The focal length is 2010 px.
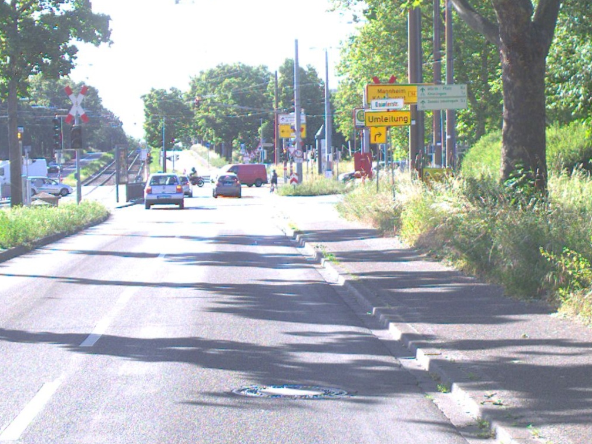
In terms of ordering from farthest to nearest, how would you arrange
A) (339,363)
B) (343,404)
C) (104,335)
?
(104,335)
(339,363)
(343,404)

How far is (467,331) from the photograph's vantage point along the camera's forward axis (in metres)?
17.7

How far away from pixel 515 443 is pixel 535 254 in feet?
36.8

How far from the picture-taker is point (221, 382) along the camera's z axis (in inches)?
556

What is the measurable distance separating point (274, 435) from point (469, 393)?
2.46m

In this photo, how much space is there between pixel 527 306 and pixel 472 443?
9333 millimetres

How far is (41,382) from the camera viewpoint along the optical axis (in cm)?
1420

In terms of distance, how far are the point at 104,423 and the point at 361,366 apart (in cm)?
381

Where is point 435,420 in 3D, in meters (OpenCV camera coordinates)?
(0.84, 1.19, 12.11)

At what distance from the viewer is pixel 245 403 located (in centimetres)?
1295

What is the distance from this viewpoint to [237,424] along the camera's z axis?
1195cm

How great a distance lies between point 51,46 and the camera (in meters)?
50.7

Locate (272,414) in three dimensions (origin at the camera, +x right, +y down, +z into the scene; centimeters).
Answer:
(-15, 118, 1241)

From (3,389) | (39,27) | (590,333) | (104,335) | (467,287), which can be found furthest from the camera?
(39,27)

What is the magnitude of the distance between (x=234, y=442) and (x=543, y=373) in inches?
144

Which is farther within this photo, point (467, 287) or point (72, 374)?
point (467, 287)

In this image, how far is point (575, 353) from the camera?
50.3 ft

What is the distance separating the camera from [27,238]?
38.2 metres

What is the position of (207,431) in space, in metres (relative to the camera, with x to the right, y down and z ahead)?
(-0.51, 1.19, 11.49)

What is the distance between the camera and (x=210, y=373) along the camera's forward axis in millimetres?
14766

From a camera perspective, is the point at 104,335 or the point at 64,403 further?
the point at 104,335

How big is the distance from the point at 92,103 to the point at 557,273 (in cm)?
4688

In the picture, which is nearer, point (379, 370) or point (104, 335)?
point (379, 370)
